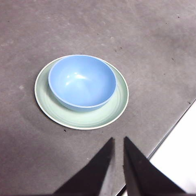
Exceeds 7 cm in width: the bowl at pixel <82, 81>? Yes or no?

Yes.

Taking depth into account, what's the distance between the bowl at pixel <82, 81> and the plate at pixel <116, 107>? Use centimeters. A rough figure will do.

Approximately 10 cm.

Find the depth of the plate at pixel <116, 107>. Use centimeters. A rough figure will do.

Approximately 42 cm.

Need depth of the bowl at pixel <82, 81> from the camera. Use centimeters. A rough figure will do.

Approximately 44 cm.

